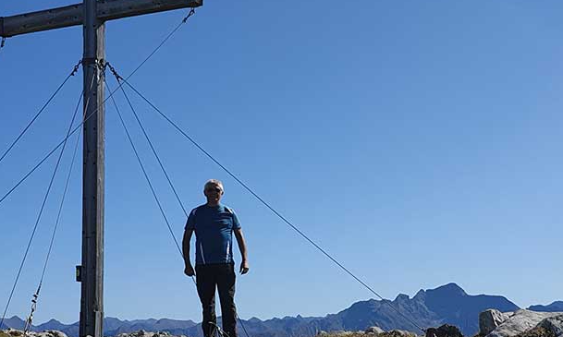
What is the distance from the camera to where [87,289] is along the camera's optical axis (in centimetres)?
1251

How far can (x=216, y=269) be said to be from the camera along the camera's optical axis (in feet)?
36.3

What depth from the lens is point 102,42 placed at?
1318 centimetres

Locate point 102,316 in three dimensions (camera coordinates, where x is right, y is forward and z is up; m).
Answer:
(-2.95, 12.48, -2.43)

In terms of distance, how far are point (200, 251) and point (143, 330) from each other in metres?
4.41

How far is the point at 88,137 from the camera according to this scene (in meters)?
12.8

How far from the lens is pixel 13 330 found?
1343cm

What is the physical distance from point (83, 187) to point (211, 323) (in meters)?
3.50

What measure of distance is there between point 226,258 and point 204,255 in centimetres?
33

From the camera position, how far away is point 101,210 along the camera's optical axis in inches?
499

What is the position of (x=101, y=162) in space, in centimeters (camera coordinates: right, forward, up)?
(-306, 1280, 11)

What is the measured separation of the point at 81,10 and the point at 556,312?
982 centimetres

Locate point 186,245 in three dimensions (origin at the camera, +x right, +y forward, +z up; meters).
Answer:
(-1.43, 11.34, -1.15)

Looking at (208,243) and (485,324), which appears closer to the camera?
(208,243)

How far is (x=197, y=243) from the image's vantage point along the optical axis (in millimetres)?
11191

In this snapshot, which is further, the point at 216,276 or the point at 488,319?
the point at 488,319

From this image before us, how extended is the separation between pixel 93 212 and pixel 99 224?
221 mm

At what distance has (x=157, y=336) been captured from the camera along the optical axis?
1381 centimetres

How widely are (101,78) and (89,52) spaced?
0.55 meters

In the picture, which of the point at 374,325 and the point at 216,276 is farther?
the point at 374,325

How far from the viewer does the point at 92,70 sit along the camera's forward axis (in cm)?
1293
